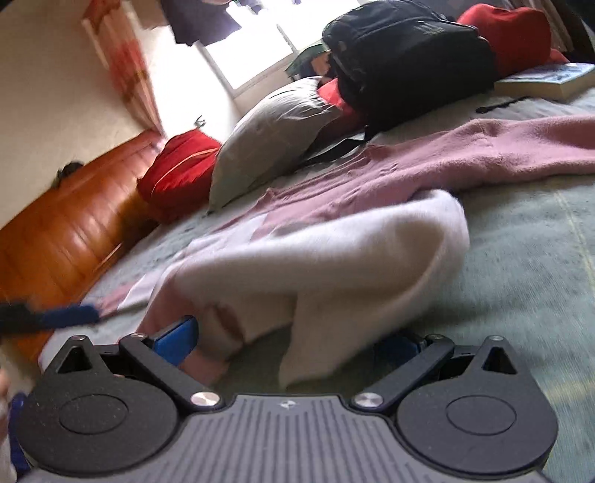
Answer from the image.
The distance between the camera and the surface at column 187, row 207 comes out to 40.3 inches.
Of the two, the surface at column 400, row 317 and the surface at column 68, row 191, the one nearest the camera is the surface at column 400, row 317.
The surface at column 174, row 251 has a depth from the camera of 23.9 inches.
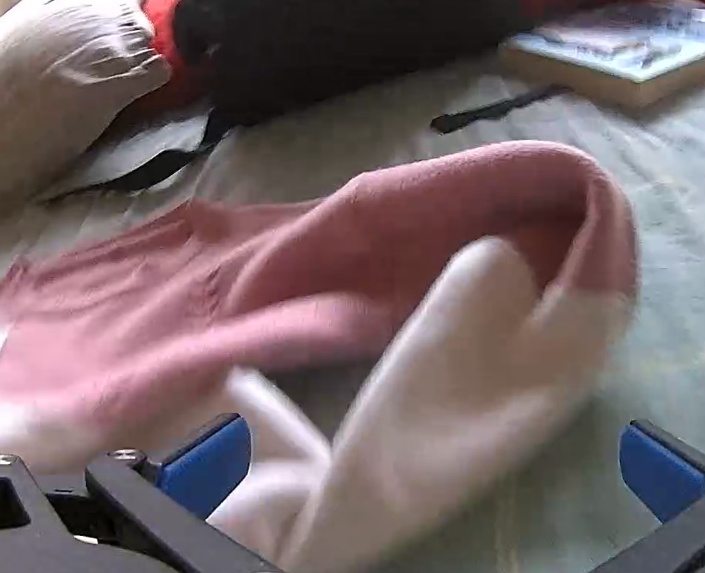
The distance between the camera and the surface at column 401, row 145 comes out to 17.8 inches.
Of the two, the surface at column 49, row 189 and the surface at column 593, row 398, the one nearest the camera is the surface at column 593, row 398.
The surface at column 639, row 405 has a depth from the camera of 8.7 inches.
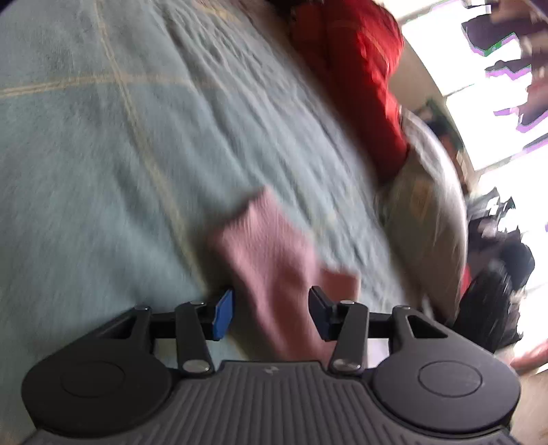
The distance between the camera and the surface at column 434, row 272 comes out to 21.0 inches.
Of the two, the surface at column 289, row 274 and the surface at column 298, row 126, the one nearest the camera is the surface at column 289, row 274.
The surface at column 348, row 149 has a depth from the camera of 18.0 inches.
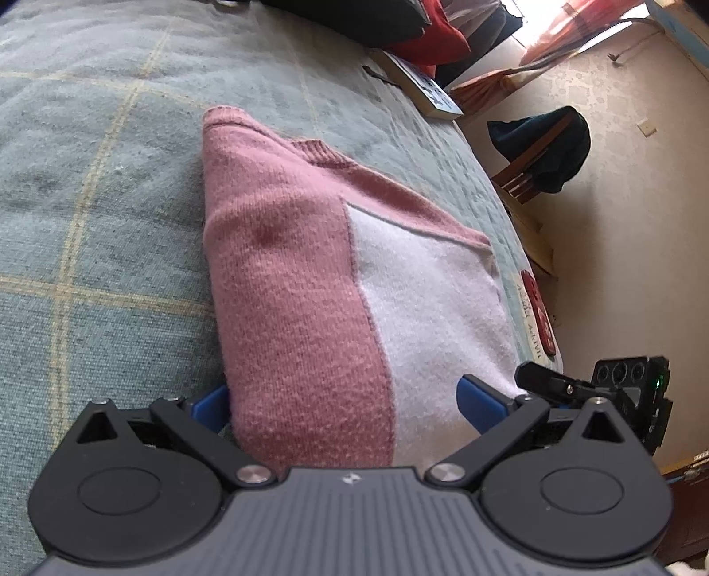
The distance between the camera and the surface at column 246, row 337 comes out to 4.8 inches.
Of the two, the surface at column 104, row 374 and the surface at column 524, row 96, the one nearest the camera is the surface at column 104, row 374.
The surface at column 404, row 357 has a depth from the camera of 5.8 inches.
